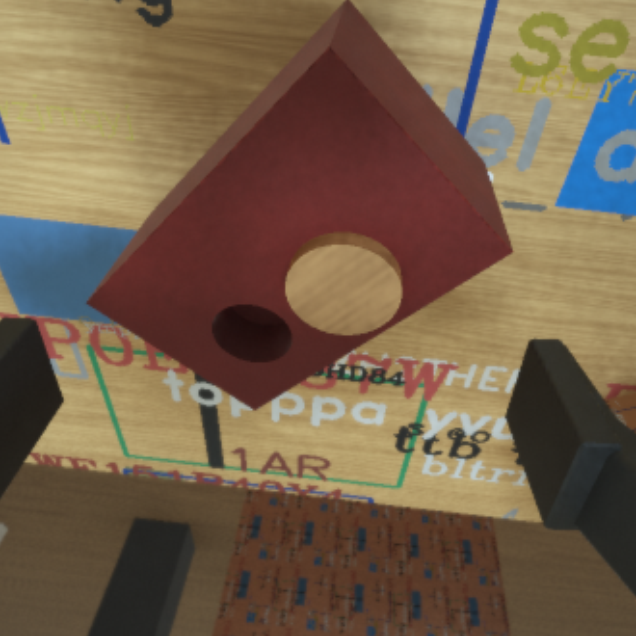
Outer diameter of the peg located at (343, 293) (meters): 0.034 meters
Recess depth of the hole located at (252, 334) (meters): 0.019 meters
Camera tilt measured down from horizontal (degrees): 47°
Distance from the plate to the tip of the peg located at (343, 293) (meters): 0.006 meters
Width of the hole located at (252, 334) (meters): 0.027 meters
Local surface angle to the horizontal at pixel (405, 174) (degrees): 0°
